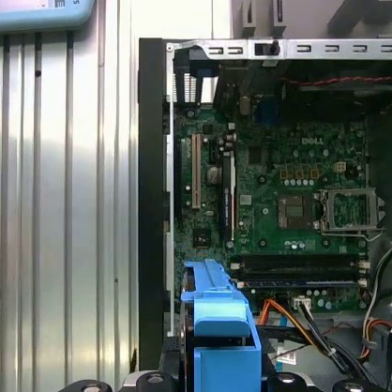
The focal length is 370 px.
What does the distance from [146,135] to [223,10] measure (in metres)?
0.280

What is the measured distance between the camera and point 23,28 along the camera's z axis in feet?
1.457

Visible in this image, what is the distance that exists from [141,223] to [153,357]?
101 mm

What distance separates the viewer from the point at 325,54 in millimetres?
293

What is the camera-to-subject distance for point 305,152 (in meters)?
0.446

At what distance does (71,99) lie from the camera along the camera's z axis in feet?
1.533

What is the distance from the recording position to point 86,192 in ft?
1.504

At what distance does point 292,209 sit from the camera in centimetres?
44.0

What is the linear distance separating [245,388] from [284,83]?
27.3 cm

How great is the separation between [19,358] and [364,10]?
0.573m

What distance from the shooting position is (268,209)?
44.1 cm

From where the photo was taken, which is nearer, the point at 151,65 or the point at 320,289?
the point at 151,65

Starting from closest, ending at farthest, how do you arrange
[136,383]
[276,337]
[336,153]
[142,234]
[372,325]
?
1. [136,383]
2. [142,234]
3. [276,337]
4. [372,325]
5. [336,153]

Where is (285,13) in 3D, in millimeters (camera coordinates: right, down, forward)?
(111, -226, 470)

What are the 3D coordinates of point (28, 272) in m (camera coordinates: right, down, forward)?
(-0.206, 0.094, 0.450)

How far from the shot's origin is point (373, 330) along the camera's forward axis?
1.342 ft

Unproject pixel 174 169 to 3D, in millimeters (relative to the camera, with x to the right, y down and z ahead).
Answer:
(-25, -31, 440)

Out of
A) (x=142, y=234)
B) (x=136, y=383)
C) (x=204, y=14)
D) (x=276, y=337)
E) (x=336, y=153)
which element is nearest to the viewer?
(x=136, y=383)

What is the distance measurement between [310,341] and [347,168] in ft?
0.666

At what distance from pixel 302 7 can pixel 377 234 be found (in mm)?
294

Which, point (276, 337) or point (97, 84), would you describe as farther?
point (97, 84)

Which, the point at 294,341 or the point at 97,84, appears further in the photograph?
the point at 97,84

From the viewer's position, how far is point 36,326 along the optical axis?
0.445 meters
